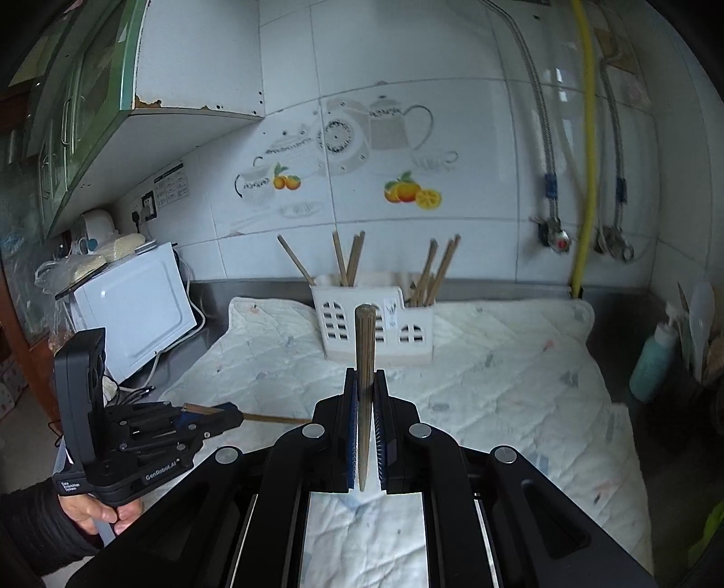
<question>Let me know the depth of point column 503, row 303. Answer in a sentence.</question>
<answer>In camera coordinates, point column 503, row 303 has a depth of 0.433 meters.</answer>
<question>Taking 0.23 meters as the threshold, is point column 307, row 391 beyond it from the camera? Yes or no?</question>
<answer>Yes.</answer>
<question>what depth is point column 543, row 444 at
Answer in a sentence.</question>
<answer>The range from the camera to point column 543, row 444 is 0.258 meters.</answer>
